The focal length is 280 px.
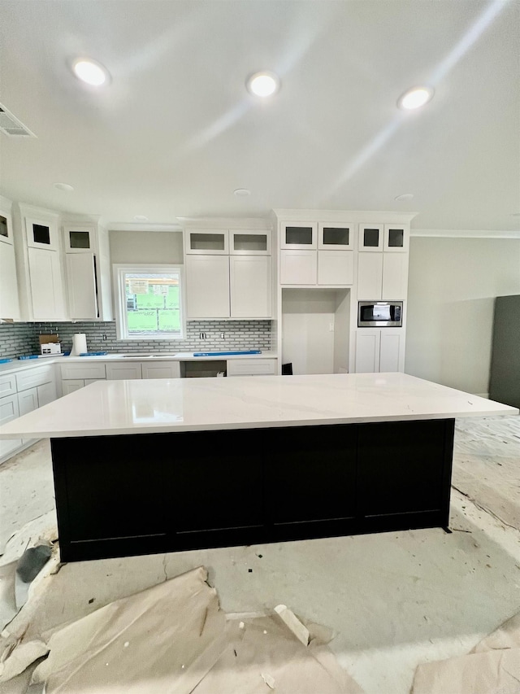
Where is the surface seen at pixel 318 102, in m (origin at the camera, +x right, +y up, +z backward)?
(0.36, 1.48, -1.67)

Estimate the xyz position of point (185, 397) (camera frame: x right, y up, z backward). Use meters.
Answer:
(-0.47, -0.32, -1.74)

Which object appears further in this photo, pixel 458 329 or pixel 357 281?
pixel 458 329

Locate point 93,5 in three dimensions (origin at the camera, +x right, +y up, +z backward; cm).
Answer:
(-69, 142, -115)

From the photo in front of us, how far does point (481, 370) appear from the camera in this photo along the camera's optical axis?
4520mm

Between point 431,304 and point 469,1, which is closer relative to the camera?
point 469,1

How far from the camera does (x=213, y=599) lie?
133 centimetres

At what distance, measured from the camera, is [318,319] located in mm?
4195

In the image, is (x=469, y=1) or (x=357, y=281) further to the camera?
(x=357, y=281)

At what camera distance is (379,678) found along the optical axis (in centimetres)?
104

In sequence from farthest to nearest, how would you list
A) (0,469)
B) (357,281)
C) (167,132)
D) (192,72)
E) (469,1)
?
(357,281) → (0,469) → (167,132) → (192,72) → (469,1)

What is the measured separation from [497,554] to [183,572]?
1785mm

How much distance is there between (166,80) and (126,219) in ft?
8.41

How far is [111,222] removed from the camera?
381 cm

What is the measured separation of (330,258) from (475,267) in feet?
8.68

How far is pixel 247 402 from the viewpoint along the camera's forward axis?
64.1 inches

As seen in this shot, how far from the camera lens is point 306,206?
3.33 metres

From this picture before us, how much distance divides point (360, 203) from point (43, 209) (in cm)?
379

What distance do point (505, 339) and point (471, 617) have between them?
4319mm

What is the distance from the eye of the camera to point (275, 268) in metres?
3.63

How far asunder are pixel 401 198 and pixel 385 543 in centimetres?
327

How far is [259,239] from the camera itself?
151 inches

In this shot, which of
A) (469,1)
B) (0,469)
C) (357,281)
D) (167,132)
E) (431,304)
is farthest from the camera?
(431,304)
